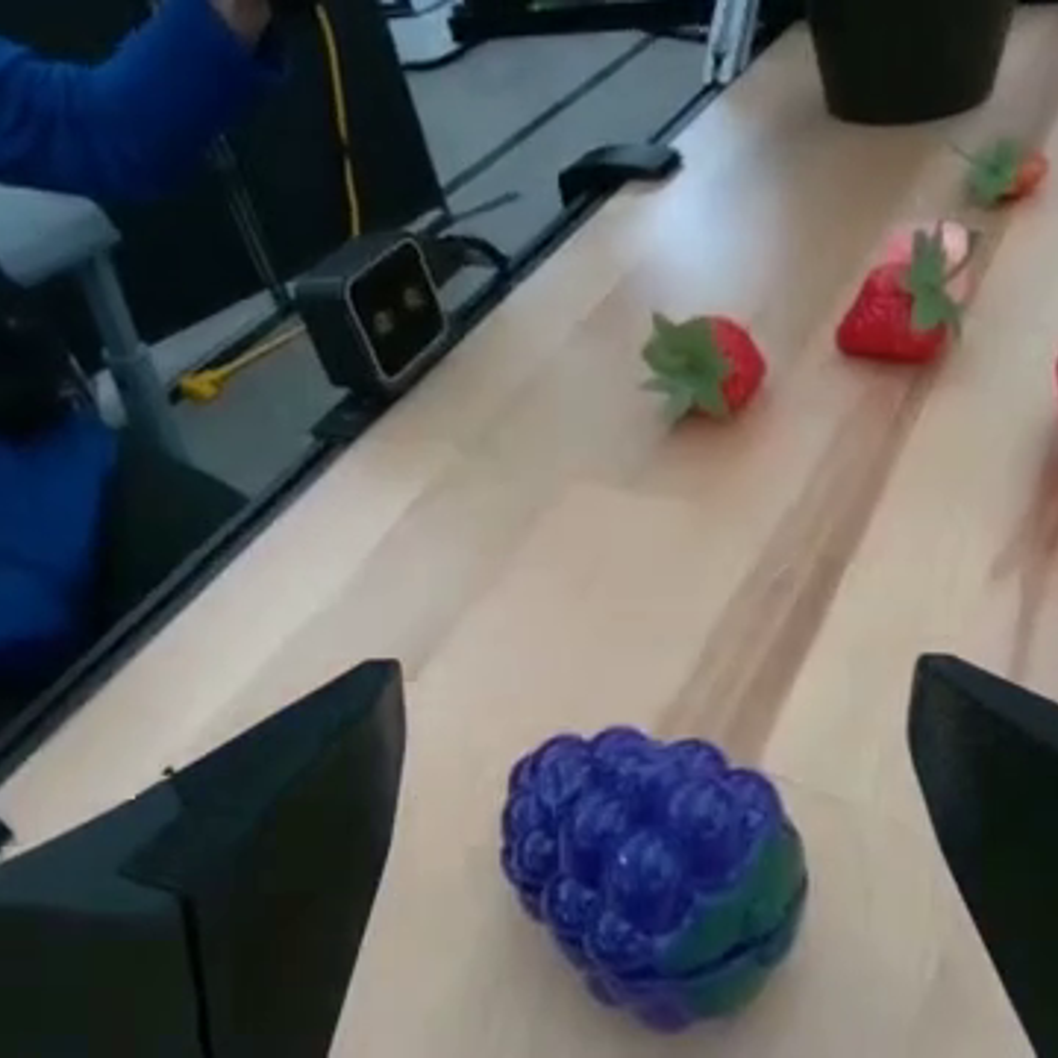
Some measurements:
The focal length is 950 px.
In terms of width, is the red strawberry at pixel (706, 362) smaller than 2 cm?
A: No
B: Yes
A
Without touching the camera, which way should the red strawberry at pixel (706, 362) be moved sideways so that it's centred horizontally in the frame?
A: right
B: left
B
